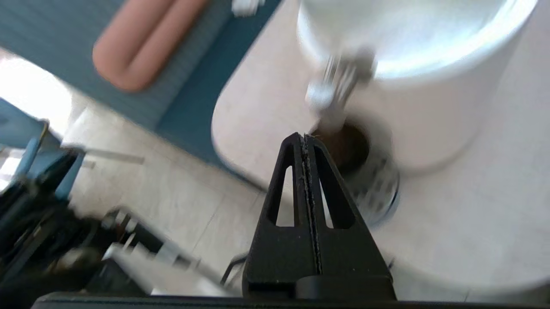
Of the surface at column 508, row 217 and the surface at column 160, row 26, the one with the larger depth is the surface at column 160, row 26.
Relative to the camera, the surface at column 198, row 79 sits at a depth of 120cm.
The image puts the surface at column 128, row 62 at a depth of 102cm.
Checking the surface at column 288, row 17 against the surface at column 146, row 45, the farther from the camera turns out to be the surface at column 146, row 45.
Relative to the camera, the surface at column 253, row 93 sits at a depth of 60cm.
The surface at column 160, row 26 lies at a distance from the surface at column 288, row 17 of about 64cm.
